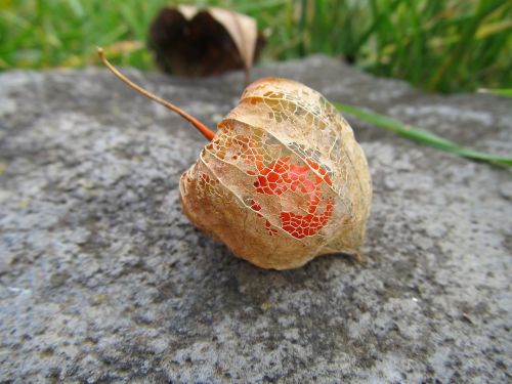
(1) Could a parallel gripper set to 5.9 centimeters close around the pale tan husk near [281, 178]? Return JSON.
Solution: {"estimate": true}
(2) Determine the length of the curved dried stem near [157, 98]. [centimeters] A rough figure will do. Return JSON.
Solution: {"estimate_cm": 3}
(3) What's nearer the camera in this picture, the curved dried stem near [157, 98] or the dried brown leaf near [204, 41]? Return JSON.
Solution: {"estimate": "curved dried stem"}
